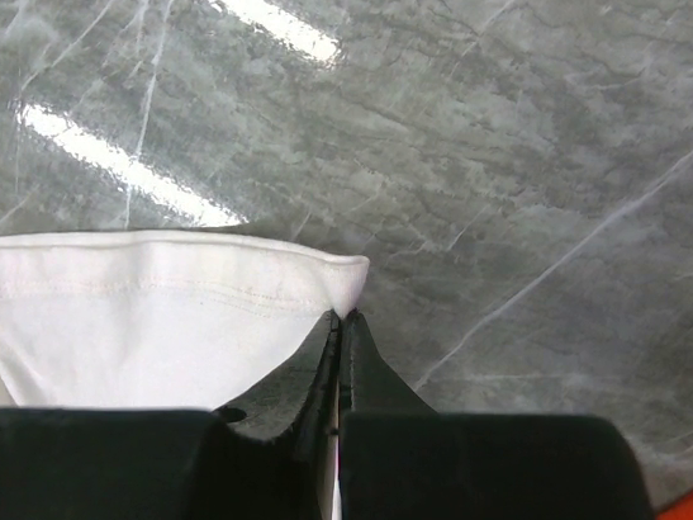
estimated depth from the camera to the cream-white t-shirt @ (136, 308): 20.1 centimetres.
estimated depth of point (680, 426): 18.9 centimetres.
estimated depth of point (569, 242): 17.2 centimetres.
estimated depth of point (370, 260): 18.5 centimetres.
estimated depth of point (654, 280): 17.3 centimetres.
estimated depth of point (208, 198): 18.6 centimetres.
